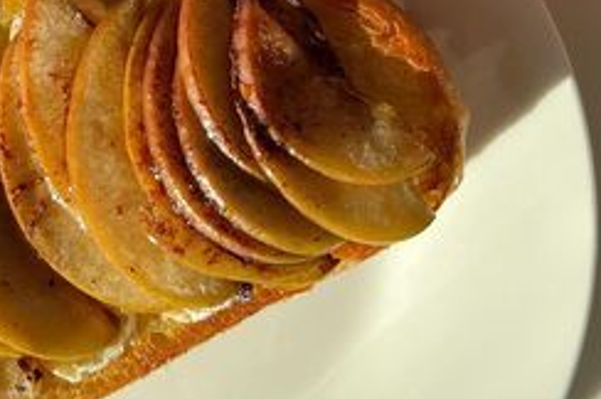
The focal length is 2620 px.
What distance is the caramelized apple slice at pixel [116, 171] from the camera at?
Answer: 52.6 cm
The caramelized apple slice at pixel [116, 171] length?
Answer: 5.8 cm
